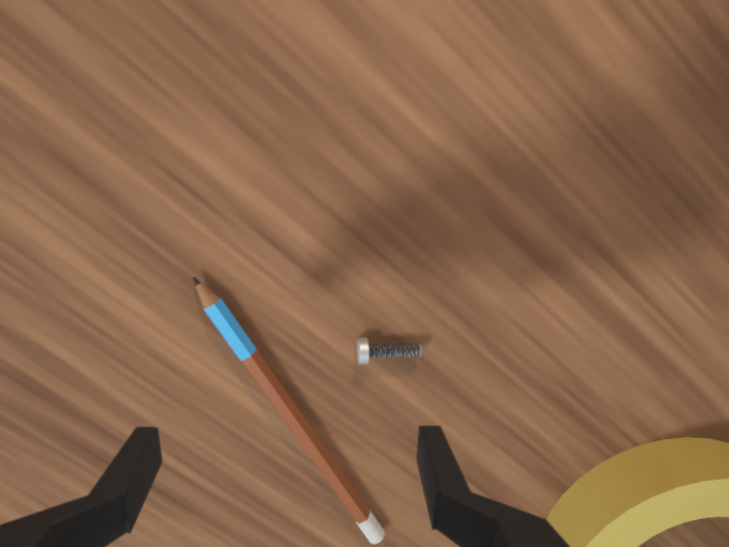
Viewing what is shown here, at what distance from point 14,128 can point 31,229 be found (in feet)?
0.109

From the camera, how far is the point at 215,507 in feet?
0.689

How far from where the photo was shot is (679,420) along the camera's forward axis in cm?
21.2

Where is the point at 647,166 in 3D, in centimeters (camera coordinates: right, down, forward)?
(9.6, -3.7, 17.7)

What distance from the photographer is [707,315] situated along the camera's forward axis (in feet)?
0.649

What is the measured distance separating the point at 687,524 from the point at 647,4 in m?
0.213

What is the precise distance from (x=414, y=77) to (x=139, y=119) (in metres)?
0.089

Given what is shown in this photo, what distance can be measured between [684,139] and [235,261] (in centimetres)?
15.8

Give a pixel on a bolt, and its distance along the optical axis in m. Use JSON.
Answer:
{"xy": [385, 351], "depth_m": 0.185}

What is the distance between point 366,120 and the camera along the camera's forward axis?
165 millimetres

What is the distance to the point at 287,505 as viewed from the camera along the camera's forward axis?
212 mm

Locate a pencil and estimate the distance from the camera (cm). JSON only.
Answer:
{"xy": [288, 411], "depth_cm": 19.0}

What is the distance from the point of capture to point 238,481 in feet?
0.678

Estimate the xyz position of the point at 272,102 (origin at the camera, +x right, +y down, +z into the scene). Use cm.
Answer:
(-3.0, -5.5, 16.1)

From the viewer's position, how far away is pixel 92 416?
0.630 feet

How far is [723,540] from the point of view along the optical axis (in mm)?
236
